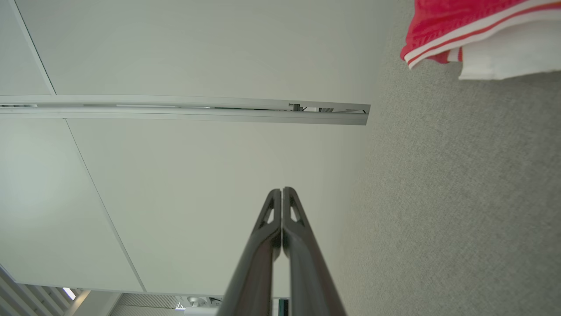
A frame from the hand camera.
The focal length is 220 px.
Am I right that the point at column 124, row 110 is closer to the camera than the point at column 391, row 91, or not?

no

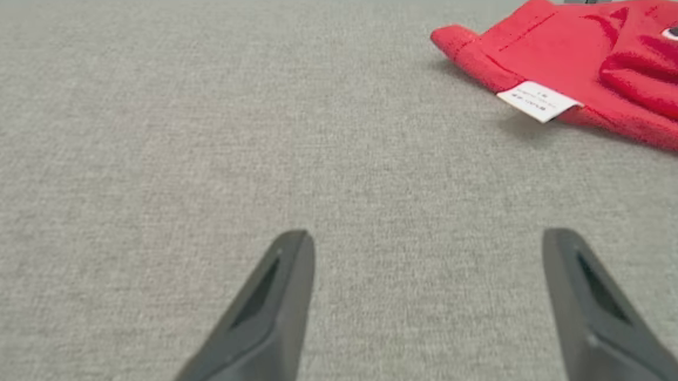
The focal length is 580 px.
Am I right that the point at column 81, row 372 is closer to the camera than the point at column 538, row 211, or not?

yes

